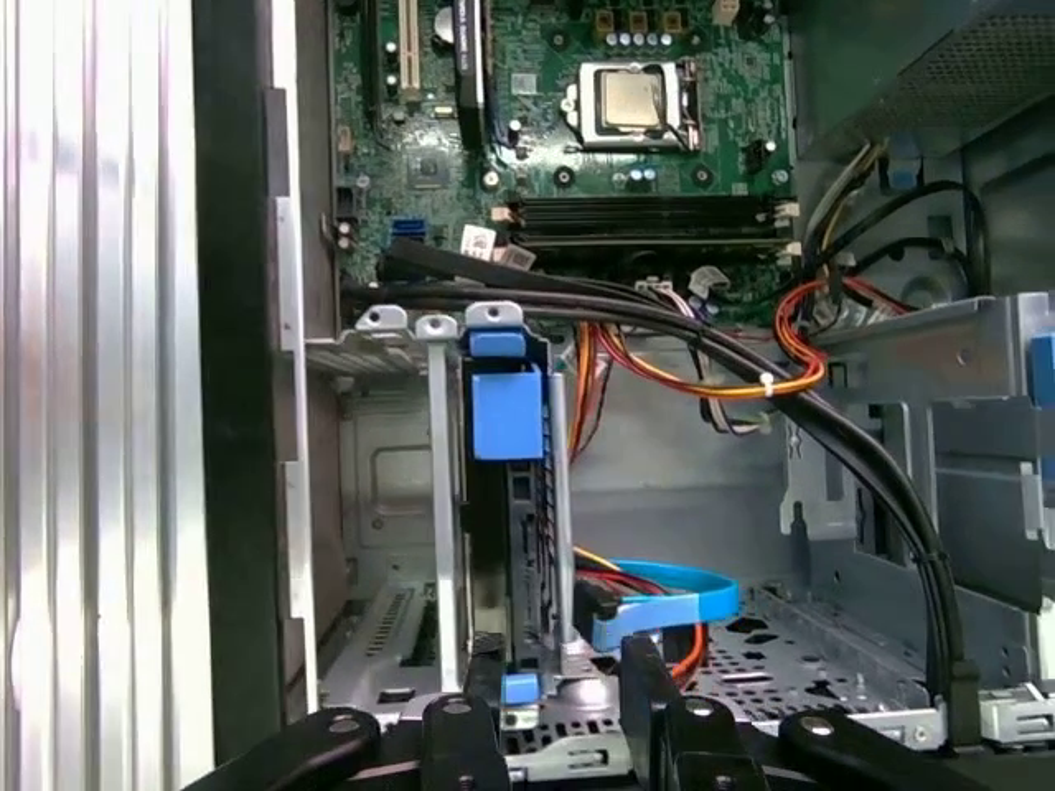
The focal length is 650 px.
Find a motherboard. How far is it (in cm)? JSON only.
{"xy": [599, 139], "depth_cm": 34.2}
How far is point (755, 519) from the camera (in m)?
0.363
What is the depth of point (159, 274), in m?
0.347
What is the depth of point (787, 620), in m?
0.307
